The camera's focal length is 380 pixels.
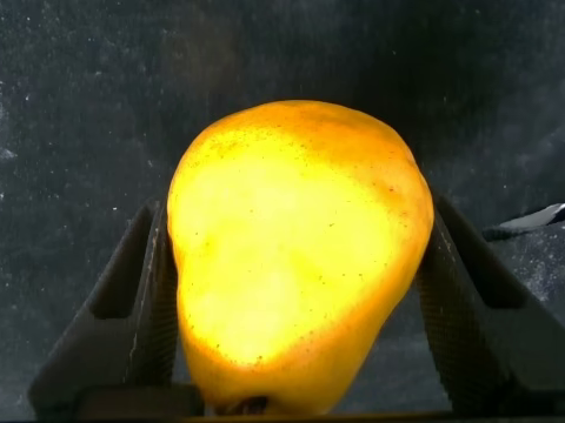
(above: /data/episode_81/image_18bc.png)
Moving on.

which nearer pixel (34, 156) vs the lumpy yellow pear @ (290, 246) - The lumpy yellow pear @ (290, 246)
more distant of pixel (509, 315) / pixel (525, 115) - Pixel (525, 115)
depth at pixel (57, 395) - 6.2cm
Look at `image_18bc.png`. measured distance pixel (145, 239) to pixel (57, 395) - 4.1cm
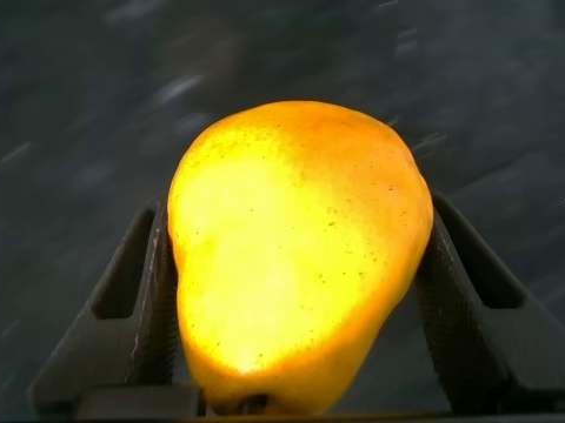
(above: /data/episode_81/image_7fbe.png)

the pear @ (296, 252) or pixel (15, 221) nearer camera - The pear @ (296, 252)
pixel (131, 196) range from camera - 17.4cm
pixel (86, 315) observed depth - 7.7cm
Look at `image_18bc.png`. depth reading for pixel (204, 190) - 8.4cm
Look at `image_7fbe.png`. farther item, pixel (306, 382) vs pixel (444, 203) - Pixel (444, 203)
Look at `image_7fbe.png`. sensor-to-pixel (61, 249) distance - 17.5cm
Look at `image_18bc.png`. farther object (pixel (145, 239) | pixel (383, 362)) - Pixel (383, 362)
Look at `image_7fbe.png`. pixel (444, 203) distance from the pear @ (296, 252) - 5.6cm
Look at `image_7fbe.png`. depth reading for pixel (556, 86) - 20.4cm
